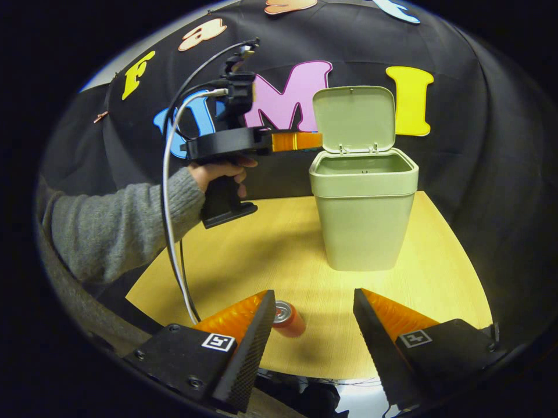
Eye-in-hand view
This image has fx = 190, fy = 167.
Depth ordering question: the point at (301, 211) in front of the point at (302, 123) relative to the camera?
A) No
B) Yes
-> A
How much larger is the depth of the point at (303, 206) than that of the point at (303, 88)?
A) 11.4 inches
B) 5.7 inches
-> A
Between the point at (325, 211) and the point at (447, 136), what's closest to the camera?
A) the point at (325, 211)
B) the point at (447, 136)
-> A
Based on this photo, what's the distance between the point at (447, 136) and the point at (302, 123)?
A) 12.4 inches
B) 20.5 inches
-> B
